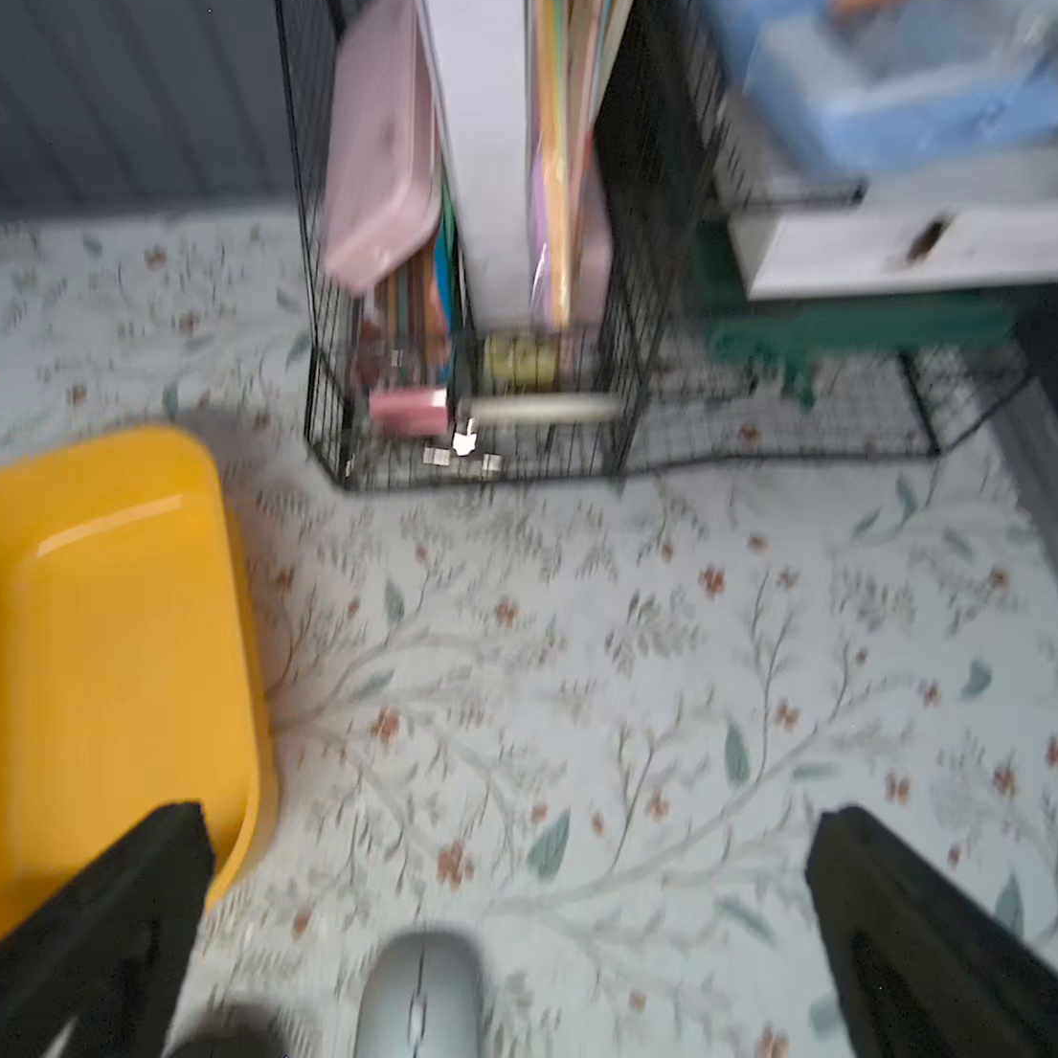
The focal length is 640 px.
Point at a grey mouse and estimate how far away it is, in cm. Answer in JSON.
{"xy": [418, 1012], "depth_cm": 30.6}
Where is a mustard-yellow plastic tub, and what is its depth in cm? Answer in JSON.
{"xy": [79, 709], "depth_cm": 36.8}
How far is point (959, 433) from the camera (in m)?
0.44
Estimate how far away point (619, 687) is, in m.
0.38
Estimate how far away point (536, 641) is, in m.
0.39
